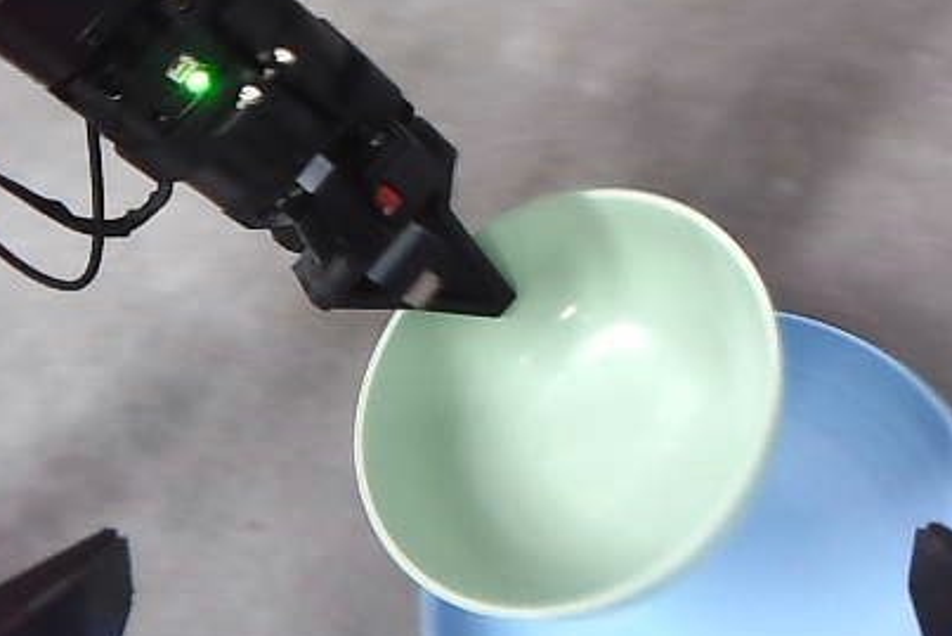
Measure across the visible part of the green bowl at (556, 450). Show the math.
Physical size ≈ 13.8 cm
Edges: (407, 568), (740, 253)
Size in the image = √((740 − 407)² + (568 − 253)²) = 458 px
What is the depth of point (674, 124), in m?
0.51
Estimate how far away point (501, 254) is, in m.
0.36
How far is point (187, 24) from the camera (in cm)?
27.5
